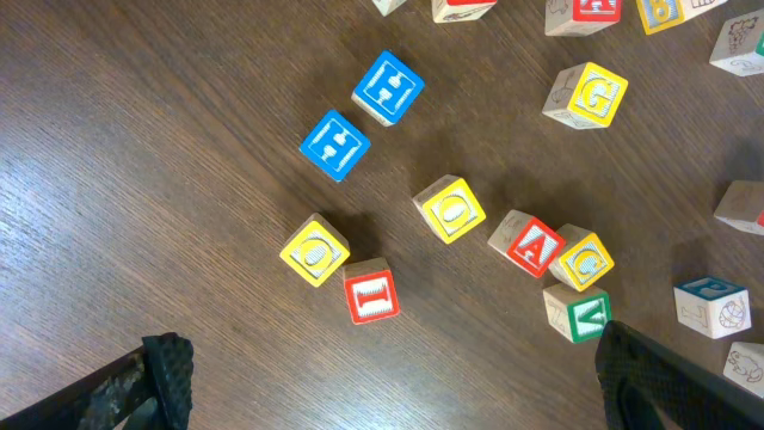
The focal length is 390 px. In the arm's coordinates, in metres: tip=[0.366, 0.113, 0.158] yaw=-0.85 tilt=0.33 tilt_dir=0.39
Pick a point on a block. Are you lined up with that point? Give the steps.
Block: at (316, 251)
Going straight down, the gripper lands at: (352, 230)
Offset right in the picture ≈ -0.022 m
Offset up in the picture ≈ -0.006 m
Picture right, in the arm's axes = (cos(yaw), sin(yaw)) = (cos(-0.85), sin(-0.85)) = (0.660, -0.751)
Picture up, in the arm's axes = (-sin(yaw), cos(yaw)) = (0.751, 0.660)
Move = offset right × picture right + offset up × picture up = -0.022 × (0.660, -0.751) + (-0.006) × (0.751, 0.660) = (-0.019, 0.013) m
New position = tip + move = (0.366, 0.113) + (-0.019, 0.013) = (0.347, 0.126) m
Distance to move = √((-0.019)² + 0.013²) = 0.023 m
Lined up (within 0.02 m)? 0.023 ≥ 0.02, so no
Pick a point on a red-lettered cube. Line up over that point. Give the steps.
Red-lettered cube: at (523, 239)
Going straight down, the gripper lands at: (352, 230)
Offset right in the picture ≈ 0.106 m
Offset up in the picture ≈ 0.000 m
Picture right, in the arm's axes = (cos(yaw), sin(yaw)) = (cos(-0.85), sin(-0.85)) = (0.660, -0.751)
Picture up, in the arm's axes = (-sin(yaw), cos(yaw)) = (0.751, 0.660)
Move = offset right × picture right + offset up × picture up = 0.106 × (0.660, -0.751) + 0.000 × (0.751, 0.660) = (0.070, -0.080) m
New position = tip + move = (0.366, 0.113) + (0.070, -0.080) = (0.436, 0.033) m
Distance to move = √(0.070² + (-0.080)²) = 0.106 m
Lined up before the move (within 0.02 m)? 0.106 ≥ 0.02, so no
